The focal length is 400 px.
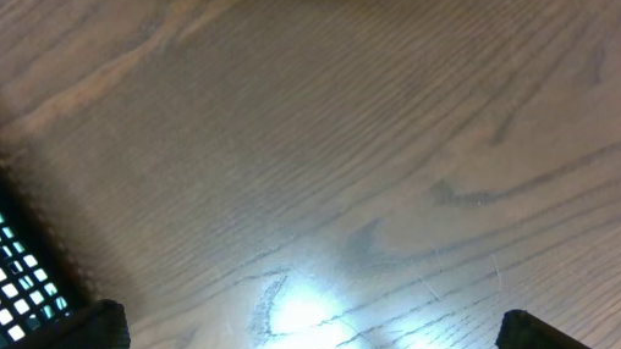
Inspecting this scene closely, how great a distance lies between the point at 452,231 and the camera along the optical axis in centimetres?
28.9

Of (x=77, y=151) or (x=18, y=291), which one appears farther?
(x=77, y=151)

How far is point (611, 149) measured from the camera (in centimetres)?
27.8

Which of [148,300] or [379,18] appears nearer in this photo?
[379,18]

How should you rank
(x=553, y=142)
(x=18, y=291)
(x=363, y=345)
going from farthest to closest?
(x=363, y=345) → (x=553, y=142) → (x=18, y=291)

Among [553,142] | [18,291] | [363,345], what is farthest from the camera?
[363,345]

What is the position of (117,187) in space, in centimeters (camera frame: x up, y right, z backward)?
(-1.0, -14.3, -29.3)

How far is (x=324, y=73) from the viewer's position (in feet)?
0.915

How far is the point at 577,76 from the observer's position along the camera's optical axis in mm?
273

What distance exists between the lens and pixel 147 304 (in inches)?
11.91

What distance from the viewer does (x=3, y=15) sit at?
281 mm

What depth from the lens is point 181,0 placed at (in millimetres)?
276

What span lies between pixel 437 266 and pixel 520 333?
21.7 centimetres

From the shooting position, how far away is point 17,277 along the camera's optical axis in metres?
0.257

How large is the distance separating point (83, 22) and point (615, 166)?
15.28 inches

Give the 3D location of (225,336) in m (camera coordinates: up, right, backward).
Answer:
(-0.127, -0.066, -0.304)

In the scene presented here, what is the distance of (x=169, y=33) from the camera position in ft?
0.915

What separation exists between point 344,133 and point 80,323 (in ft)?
0.728

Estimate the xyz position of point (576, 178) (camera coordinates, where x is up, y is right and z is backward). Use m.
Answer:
(-0.003, 0.190, -0.281)

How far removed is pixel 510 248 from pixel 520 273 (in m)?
0.022

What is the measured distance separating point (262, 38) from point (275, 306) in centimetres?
19.7

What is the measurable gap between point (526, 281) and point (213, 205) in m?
0.239
